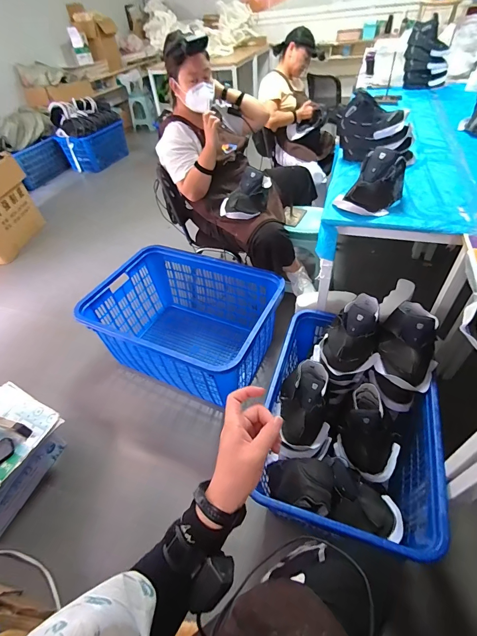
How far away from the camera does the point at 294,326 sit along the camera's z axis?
1252 millimetres

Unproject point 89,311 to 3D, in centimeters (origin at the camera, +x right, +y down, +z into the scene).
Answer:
(-69.3, -3.1, 145.0)

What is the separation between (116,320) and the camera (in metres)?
1.602

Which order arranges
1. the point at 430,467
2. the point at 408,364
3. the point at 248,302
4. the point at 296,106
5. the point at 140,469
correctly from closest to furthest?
the point at 430,467 → the point at 408,364 → the point at 140,469 → the point at 248,302 → the point at 296,106

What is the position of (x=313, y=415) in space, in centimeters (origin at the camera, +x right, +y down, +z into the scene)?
(24.5, 31.9, 101.3)

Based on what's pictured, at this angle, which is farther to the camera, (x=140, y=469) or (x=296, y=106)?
(x=296, y=106)

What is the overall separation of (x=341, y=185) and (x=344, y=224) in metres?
0.228

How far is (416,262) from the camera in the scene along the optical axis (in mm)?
2093

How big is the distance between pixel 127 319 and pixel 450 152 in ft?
5.624

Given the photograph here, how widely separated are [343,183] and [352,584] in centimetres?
121.7

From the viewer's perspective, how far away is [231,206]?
1.374 meters

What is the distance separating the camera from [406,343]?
0.999m

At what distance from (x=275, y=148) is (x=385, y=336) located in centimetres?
174.9

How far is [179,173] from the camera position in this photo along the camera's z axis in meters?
1.394

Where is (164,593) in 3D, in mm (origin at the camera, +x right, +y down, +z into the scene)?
(-91, 338, 382)

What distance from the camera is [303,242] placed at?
1.741m

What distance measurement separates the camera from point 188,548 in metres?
0.376

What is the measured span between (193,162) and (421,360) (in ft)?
3.932

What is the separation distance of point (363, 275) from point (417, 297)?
39.0 centimetres

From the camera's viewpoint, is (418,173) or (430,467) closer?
(430,467)

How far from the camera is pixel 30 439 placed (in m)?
1.164

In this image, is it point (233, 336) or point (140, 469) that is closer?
point (140, 469)

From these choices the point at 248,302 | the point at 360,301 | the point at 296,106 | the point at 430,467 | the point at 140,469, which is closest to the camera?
the point at 430,467
